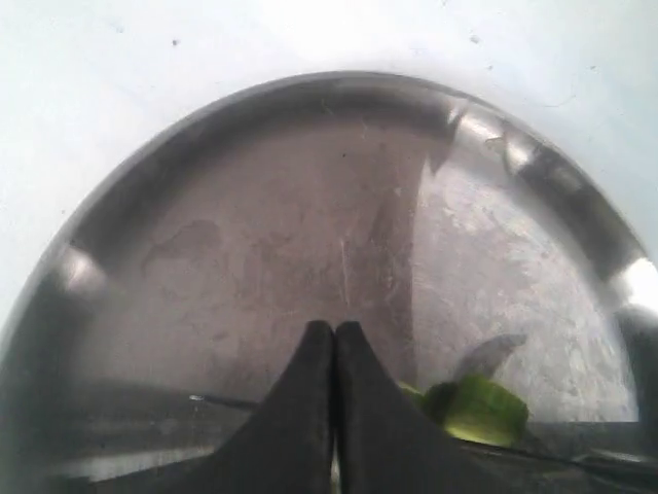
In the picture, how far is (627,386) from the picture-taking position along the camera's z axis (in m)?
0.21

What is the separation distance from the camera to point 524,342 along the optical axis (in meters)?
0.20

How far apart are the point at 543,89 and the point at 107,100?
0.20 meters

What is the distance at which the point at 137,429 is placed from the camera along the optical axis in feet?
0.47

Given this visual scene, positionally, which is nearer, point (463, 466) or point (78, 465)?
point (463, 466)

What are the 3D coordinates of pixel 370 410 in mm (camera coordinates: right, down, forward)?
(7, 29, 79)

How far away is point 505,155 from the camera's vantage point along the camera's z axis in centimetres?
22.5

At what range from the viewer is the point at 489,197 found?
0.726 ft

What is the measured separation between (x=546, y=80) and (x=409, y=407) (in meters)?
0.22

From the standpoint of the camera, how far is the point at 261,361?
163 mm

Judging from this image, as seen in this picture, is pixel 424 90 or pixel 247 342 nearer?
pixel 247 342

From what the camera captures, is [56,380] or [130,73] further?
[130,73]

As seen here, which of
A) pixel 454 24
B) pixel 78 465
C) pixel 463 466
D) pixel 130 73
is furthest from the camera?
pixel 454 24

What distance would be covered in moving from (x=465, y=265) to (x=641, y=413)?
9.6 cm

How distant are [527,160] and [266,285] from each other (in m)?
0.13

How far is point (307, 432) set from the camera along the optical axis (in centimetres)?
7.3

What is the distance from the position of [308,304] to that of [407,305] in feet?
0.13

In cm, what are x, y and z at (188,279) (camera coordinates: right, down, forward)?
(-4.4, 1.8, 16.3)

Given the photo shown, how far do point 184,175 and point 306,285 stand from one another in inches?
2.21

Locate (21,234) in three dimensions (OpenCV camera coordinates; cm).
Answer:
(-9.0, 0.3, 15.0)

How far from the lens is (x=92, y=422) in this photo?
14.1 centimetres

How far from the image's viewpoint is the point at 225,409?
15.4 centimetres

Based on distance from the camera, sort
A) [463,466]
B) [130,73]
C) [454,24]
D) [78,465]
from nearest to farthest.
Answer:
[463,466]
[78,465]
[130,73]
[454,24]
